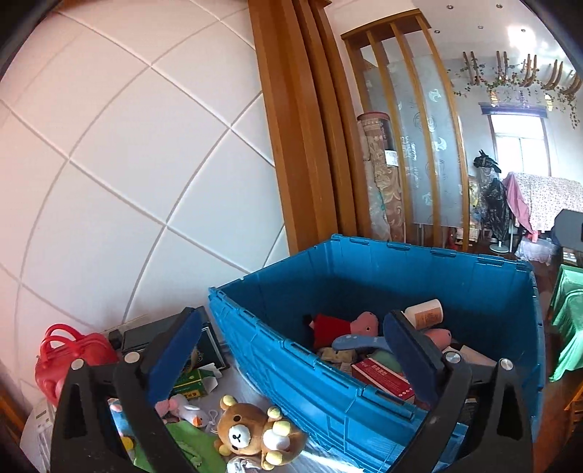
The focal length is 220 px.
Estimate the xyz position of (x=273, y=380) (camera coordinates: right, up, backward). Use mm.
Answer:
(-25, -197, -286)

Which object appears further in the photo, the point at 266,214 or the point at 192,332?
the point at 266,214

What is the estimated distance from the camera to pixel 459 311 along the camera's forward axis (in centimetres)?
38.5

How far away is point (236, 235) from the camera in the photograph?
0.80m

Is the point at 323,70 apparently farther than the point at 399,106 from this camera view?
No

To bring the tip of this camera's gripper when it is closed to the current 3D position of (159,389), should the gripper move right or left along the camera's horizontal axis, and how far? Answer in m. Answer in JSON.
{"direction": "left", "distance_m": 0.050}

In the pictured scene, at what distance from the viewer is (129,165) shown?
1.710 feet

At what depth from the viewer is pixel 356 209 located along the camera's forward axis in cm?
105.1

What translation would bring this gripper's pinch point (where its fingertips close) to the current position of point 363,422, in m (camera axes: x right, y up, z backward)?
(0.066, -0.125, -0.017)

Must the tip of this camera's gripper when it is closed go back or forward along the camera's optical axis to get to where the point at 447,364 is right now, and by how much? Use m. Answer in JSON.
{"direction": "back", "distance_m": 0.070}

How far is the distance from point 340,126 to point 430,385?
3.369ft

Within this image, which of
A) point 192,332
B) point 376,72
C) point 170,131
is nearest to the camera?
point 192,332

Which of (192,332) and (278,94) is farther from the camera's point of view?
(278,94)

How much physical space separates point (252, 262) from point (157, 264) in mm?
363

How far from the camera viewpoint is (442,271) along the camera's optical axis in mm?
411

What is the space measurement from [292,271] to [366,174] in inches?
31.55

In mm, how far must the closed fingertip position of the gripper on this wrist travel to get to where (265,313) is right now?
418

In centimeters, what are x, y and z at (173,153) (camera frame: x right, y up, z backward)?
(-37.6, 30.1, -61.2)

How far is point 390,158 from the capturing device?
1.11 metres

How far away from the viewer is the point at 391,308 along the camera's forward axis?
0.53 metres

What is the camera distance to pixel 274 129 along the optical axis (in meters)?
0.74

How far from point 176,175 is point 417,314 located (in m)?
0.76

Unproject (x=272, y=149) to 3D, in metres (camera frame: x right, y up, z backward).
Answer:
(-0.066, 0.360, -0.782)

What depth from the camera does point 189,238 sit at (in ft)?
2.25

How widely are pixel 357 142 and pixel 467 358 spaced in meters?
1.00

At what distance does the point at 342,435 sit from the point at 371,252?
0.45 m

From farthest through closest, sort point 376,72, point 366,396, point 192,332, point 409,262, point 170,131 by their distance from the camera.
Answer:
point 376,72, point 170,131, point 409,262, point 366,396, point 192,332
